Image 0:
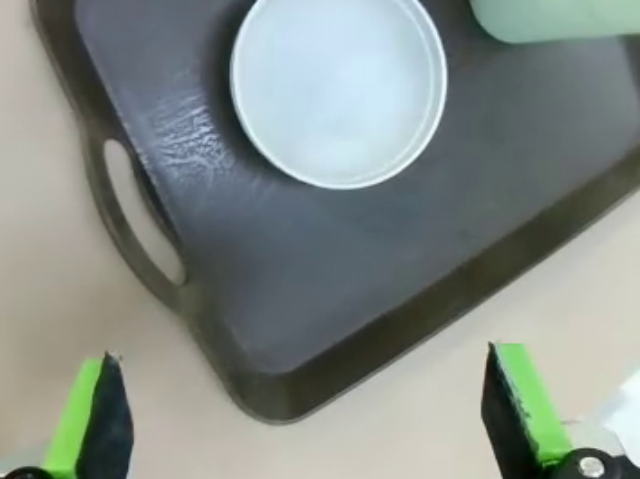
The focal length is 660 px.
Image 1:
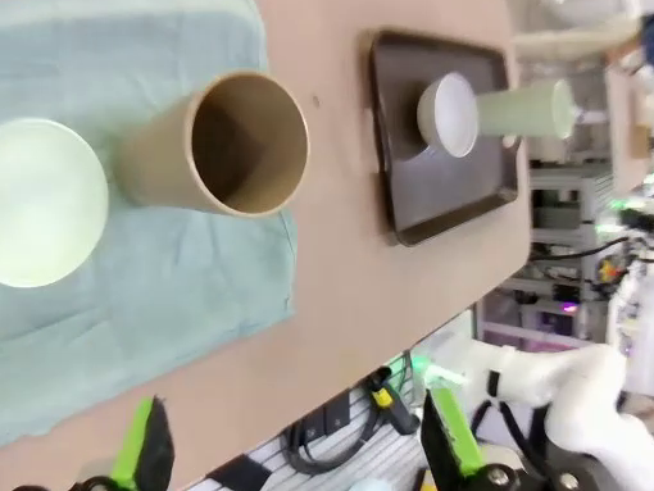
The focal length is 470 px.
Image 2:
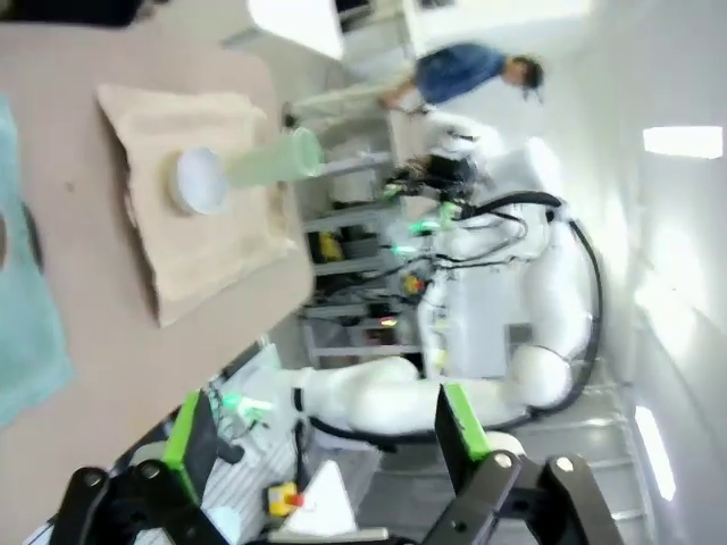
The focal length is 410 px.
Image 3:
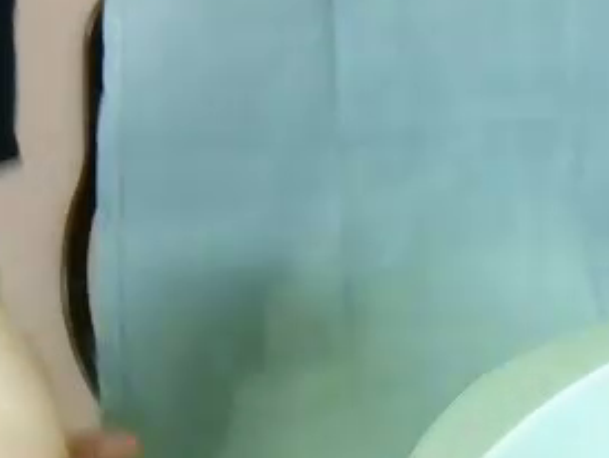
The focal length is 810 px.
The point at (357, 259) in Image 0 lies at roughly 39 cm from the camera.
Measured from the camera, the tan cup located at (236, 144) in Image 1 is 34 cm away.
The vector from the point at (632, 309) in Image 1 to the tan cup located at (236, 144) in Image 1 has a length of 245 cm.
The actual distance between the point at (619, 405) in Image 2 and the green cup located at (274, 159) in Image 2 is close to 438 cm.
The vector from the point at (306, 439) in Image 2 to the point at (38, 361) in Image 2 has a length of 79 cm.
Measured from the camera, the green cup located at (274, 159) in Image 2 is 67 cm away.
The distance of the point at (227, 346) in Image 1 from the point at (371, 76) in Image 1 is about 37 cm.
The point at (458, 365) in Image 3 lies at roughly 36 cm from the camera.
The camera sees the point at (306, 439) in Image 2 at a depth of 104 cm.
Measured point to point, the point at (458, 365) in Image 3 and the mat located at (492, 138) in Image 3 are 11 cm apart.
